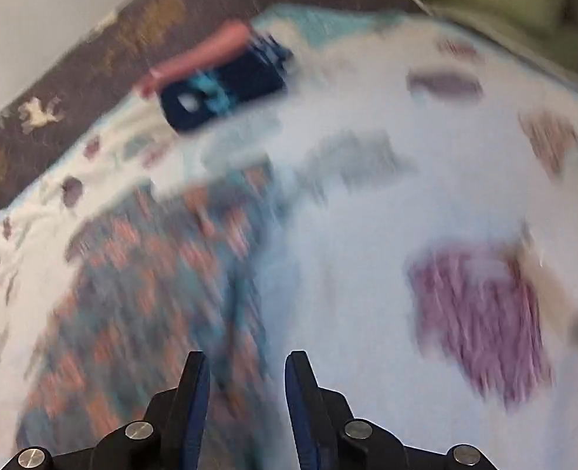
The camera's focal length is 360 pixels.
Euclidean distance the surface at [15, 389] to the surface at [246, 447]:
32.3 cm
camera-to-surface at [28, 346] distance:
34.5 cm
d(the surface at [438, 61], the surface at [243, 384]):
56.0 cm
the surface at [321, 334] vs the surface at [246, 447] farther:
The surface at [321, 334]
the surface at [179, 418] depth estimate:
7.7 cm
distance from camera to the surface at [15, 389]:
29.6 cm
the surface at [438, 61] observed depth:
50.9 cm
lens-to-surface at [243, 384] distance:
18.8 cm
